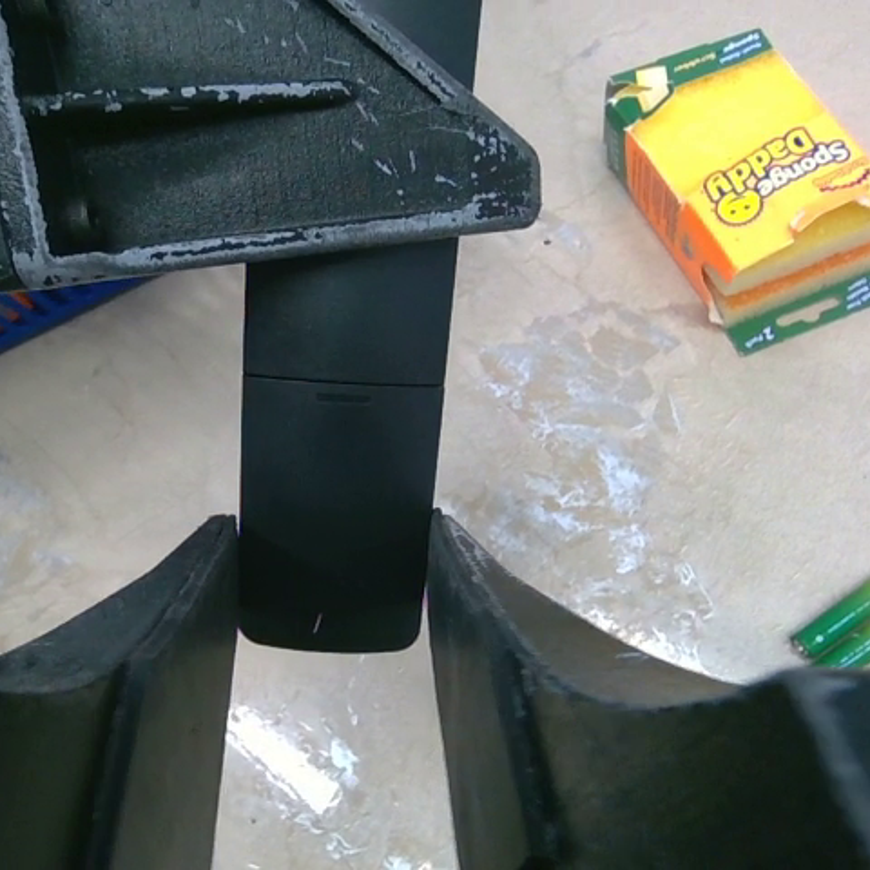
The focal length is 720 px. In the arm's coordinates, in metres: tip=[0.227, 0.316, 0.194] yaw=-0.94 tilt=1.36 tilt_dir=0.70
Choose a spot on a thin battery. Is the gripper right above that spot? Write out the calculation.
Thin battery: pixel (852, 615)
Spot straight below the gripper: (333, 531)
Error right in the picture ≈ 0.144 m
Error up in the picture ≈ 0.010 m, ignoring height (the point only appears below the landing spot because of the viewpoint)
Picture right, in the arm's axes = (cos(yaw), sin(yaw)) = (cos(-0.94), sin(-0.94)) = (0.590, -0.808)
Picture up, in the arm's axes = (-sin(yaw), cos(yaw)) = (0.808, 0.590)
Move = error right * picture right + error up * picture up = 0.144 * (0.590, -0.808) + 0.010 * (0.808, 0.590) = (0.093, -0.110) m
Goal = tip + move = (0.227, 0.316) + (0.093, -0.110) = (0.320, 0.206) m
Length of the move = sqrt(0.093^2 + (-0.110)^2) = 0.144 m
Lined up (within 0.02 m)? 0.144 >= 0.02, so no
